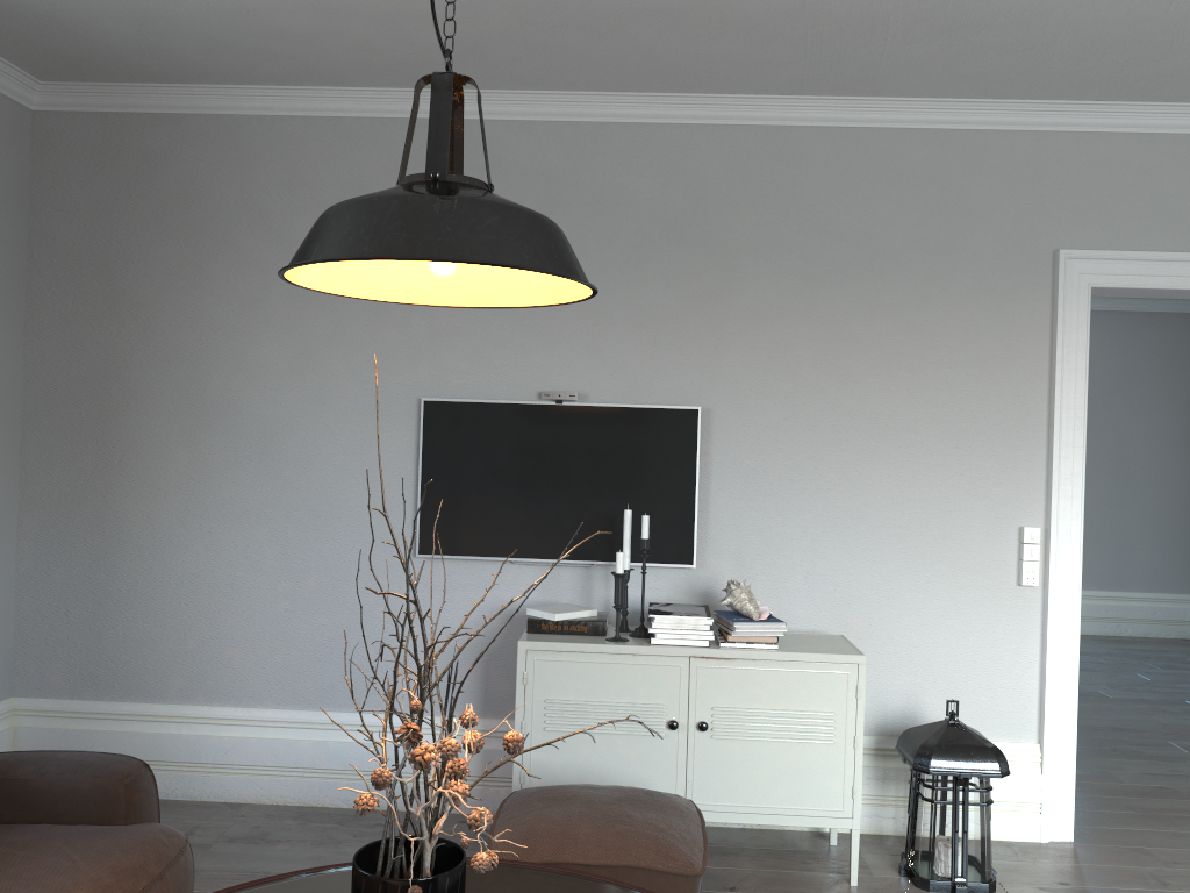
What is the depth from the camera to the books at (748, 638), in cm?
358.0
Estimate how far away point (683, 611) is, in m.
3.568
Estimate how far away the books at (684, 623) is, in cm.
356.9
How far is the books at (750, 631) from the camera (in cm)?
356.6
